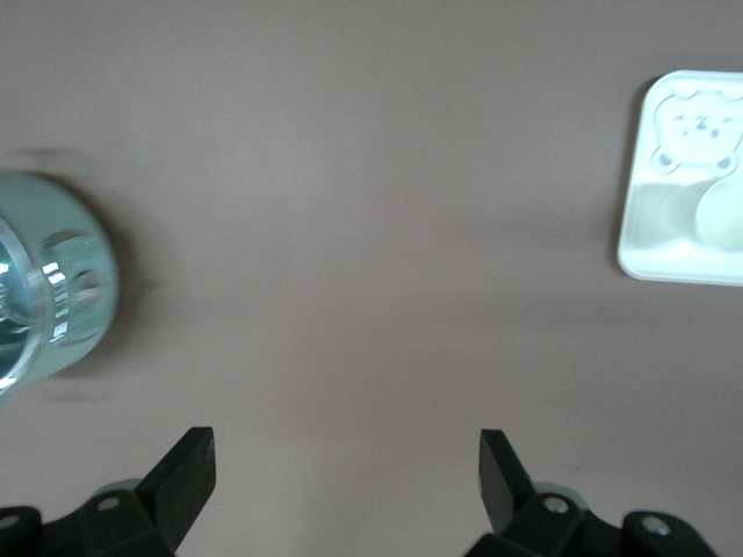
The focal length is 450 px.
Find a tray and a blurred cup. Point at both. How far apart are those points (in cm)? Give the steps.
Tray: pixel (678, 219), depth ~ 49.7 cm
Blurred cup: pixel (722, 215), depth ~ 48.0 cm
Gap across the image ~ 3.6 cm
Depth gap = 49.7 - 48.0 = 1.7 cm
Straight-line distance = sqrt(gap across the image**2 + depth gap**2) = sqrt(3.6**2 + 1.7**2) = 4.0 cm
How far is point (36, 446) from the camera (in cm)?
61.8
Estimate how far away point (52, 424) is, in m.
0.609
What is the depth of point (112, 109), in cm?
51.8
